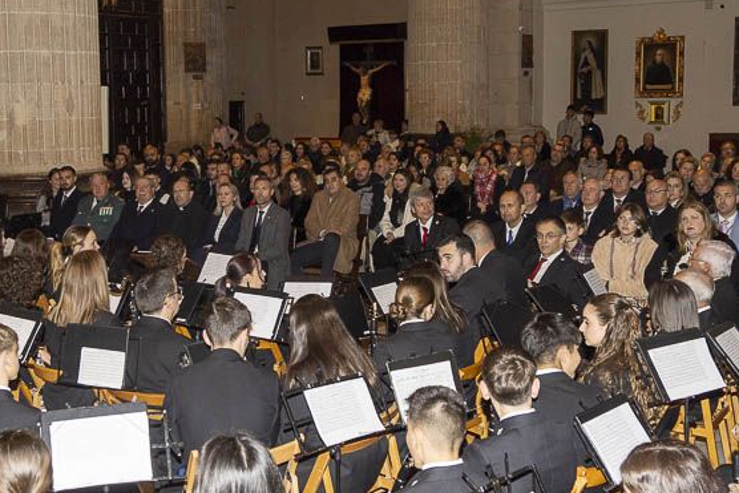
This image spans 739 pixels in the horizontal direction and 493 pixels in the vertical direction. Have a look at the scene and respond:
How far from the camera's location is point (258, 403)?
4.46 metres

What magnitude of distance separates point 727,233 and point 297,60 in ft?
57.1

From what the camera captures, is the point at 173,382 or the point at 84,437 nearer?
the point at 84,437

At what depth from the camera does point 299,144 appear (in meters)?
16.8

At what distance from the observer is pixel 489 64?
1940 centimetres

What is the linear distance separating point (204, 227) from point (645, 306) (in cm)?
477

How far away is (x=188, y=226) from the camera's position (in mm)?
10093

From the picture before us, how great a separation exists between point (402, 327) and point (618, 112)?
15.6m

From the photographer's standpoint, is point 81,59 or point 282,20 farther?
point 282,20

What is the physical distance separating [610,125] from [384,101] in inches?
226

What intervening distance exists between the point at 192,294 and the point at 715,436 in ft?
11.1

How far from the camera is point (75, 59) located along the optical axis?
407 inches

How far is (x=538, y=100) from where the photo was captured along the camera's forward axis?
66.9ft

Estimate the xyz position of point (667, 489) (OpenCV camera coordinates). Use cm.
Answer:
(79, 65, 270)

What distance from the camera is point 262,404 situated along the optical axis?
14.7ft

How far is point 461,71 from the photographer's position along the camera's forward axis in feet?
58.3

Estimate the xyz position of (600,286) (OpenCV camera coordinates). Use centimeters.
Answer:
(163, 27, 709)

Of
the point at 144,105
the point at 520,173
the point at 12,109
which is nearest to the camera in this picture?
the point at 12,109

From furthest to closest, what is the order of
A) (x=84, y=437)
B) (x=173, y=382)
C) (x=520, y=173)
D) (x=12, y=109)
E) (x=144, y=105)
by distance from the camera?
(x=144, y=105), (x=520, y=173), (x=12, y=109), (x=173, y=382), (x=84, y=437)

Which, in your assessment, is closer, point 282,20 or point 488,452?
point 488,452

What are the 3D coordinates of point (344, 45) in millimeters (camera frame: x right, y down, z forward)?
(-621, -4939, 23696)

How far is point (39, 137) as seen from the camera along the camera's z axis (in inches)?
401

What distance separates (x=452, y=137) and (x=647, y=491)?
14.9 meters
